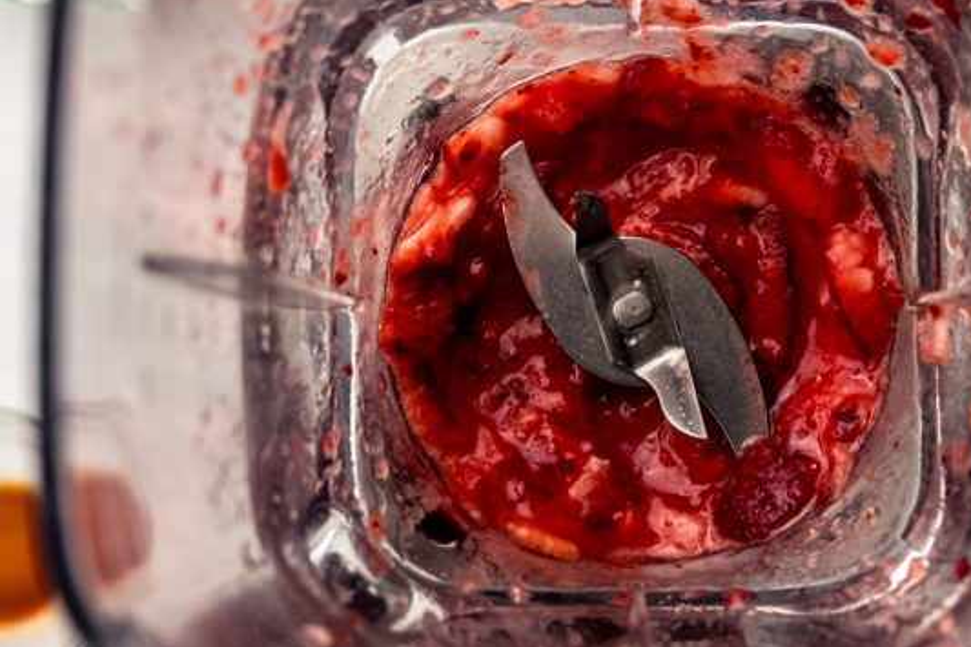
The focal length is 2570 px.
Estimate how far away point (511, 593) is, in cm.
48.2
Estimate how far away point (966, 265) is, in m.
0.479
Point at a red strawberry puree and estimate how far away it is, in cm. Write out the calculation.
Position in the image: (711, 214)
Endpoints: (441, 474), (846, 152)
Size in pixels = √((846 − 441)² + (474 − 152)²) = 517 px
Real size ≈ 10.0 cm
Distance from the camera = focal length × real size / size in pixels = 2570 × 10.0 / 517 = 49.7 cm
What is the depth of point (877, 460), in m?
0.488
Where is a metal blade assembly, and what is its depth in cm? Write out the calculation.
Position in the image: (631, 308)
Endpoints: (500, 183), (764, 436)
Size in pixels = √((764 − 500)² + (436 − 183)²) = 366 px
Real size ≈ 7.0 cm
Distance from the camera = focal length × real size / size in pixels = 2570 × 7.0 / 366 = 49.2 cm
